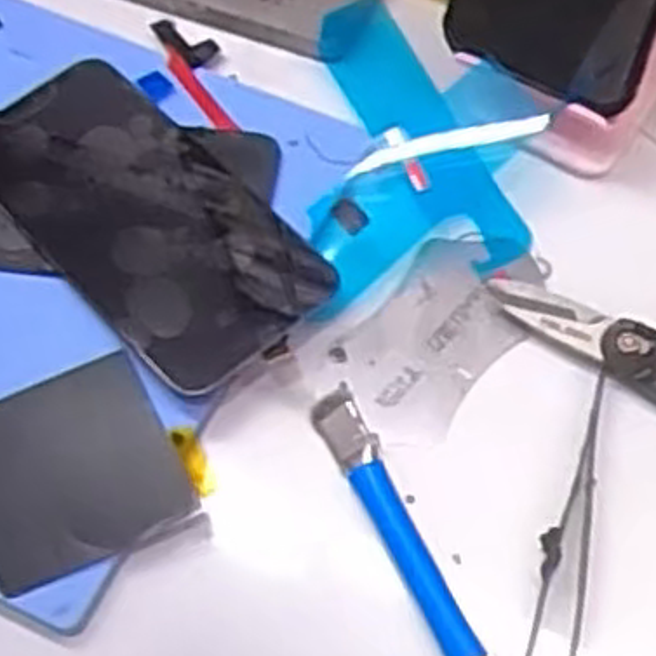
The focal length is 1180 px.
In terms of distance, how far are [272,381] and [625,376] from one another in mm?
125

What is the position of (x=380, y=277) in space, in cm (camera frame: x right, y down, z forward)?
(1.9, -1.9, 43.7)

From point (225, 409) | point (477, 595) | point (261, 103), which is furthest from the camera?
point (261, 103)

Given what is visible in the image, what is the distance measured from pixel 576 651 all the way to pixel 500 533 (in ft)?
0.150

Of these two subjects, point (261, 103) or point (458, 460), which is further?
point (261, 103)

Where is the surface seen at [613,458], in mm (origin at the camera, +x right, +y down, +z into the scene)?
(98, 45, 399)

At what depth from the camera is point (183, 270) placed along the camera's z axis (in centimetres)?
43.2

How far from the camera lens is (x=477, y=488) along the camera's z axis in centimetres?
39.7

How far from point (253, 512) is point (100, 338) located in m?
0.084

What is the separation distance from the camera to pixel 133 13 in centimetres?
51.9

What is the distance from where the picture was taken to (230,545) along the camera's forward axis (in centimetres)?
39.8

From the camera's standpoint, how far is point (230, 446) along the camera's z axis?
16.37 inches

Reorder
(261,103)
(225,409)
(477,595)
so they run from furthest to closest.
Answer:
(261,103) → (225,409) → (477,595)

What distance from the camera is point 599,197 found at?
0.459 meters

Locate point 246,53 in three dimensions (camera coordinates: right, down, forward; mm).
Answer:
(-34, -114, 501)

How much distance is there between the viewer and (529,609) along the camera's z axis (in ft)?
1.228

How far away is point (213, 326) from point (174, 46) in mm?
146

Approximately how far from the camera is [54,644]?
383mm

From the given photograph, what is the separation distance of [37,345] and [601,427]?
0.200 meters

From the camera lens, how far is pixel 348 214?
42.8 centimetres

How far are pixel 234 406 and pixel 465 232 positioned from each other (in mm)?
110

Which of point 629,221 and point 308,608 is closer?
point 308,608
